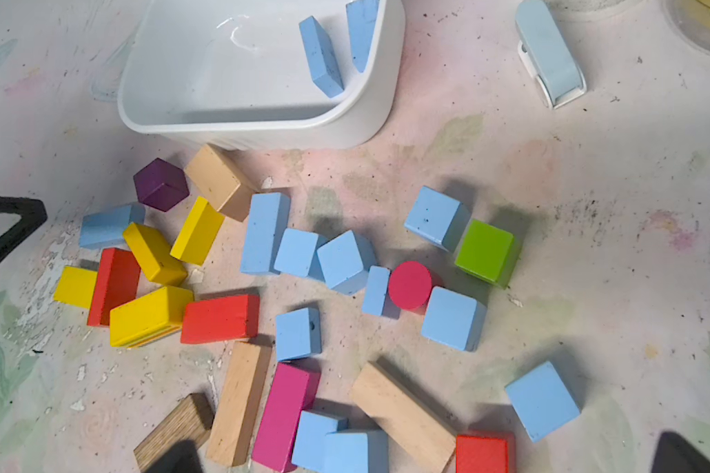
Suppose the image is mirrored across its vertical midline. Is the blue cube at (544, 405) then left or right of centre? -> left
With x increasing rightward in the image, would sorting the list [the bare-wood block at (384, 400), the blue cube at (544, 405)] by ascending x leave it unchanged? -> yes
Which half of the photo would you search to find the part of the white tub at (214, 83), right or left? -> left
